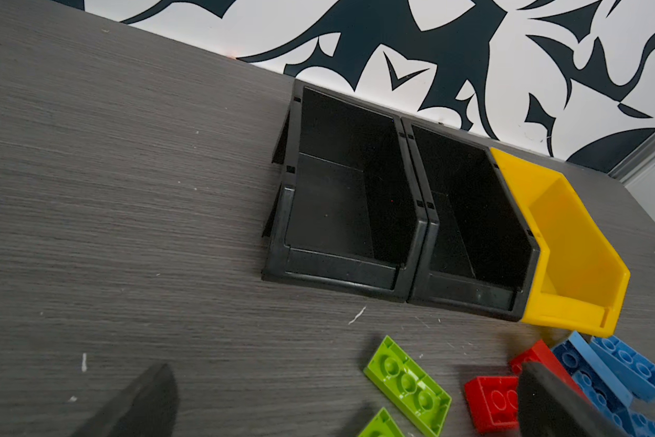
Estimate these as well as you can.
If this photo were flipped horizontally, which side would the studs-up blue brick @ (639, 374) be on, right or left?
left
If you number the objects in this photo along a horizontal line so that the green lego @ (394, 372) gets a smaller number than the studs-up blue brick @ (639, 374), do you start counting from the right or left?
left
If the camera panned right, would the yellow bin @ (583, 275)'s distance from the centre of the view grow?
no
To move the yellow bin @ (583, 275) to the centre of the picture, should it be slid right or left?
left
